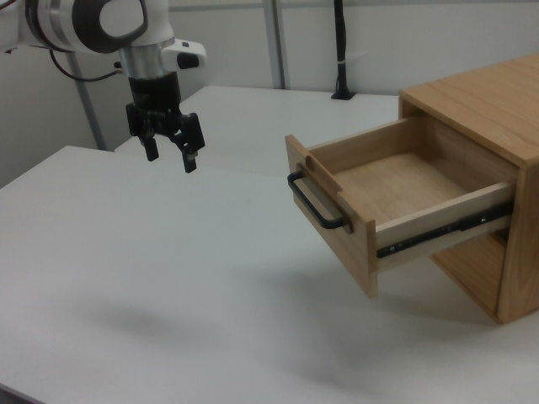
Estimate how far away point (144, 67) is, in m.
0.75
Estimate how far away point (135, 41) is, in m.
0.73
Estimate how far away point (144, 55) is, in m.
0.74
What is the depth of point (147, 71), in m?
0.76
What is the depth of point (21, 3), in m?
0.68
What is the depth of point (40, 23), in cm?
67.2
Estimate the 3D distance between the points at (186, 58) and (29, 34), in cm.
21.4
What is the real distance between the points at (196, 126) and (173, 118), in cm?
3.9
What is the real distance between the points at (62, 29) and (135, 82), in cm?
14.9
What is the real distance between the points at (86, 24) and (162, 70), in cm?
14.4
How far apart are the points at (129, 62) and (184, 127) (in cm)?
12.4
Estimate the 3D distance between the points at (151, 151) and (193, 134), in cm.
12.8
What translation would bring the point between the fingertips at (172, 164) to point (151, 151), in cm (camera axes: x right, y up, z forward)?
-3.9, 2.3, 1.2
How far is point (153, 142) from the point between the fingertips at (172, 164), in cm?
5.4
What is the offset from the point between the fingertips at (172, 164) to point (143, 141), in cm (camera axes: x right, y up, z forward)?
-4.9, 3.9, -0.5
